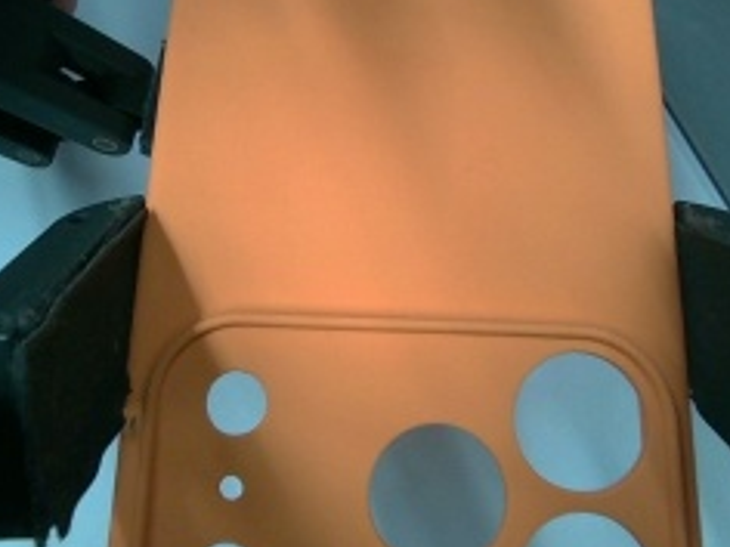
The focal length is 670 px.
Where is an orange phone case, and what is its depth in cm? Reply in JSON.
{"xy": [412, 227], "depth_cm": 8.2}
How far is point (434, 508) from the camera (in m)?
0.150
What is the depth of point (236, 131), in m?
0.086
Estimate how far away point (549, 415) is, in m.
0.154
